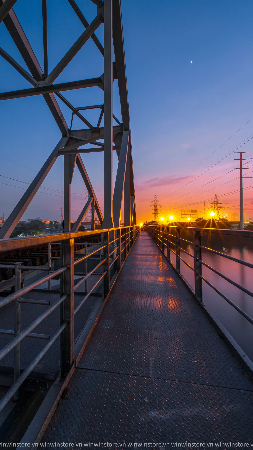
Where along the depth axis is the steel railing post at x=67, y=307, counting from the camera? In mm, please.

Maybe 1971 mm.

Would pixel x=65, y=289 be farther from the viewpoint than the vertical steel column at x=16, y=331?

yes

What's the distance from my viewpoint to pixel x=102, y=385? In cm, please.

I'd say 193.4 cm.

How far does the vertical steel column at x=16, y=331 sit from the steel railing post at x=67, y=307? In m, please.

My estimate is 0.441 m.

